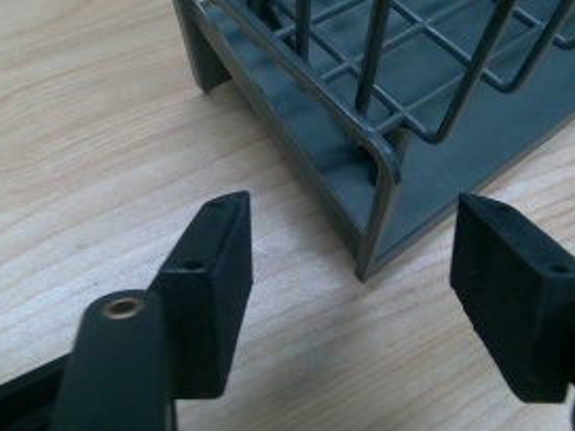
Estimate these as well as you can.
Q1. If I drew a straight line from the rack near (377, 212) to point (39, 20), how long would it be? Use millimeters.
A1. 167mm

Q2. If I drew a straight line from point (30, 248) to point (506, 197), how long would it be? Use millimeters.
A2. 152mm

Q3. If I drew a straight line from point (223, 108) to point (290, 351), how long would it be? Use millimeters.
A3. 90mm

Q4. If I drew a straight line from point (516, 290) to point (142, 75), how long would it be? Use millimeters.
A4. 152mm

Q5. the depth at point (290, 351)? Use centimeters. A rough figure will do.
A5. 13cm

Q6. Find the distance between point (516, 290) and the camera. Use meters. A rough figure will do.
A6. 0.07m

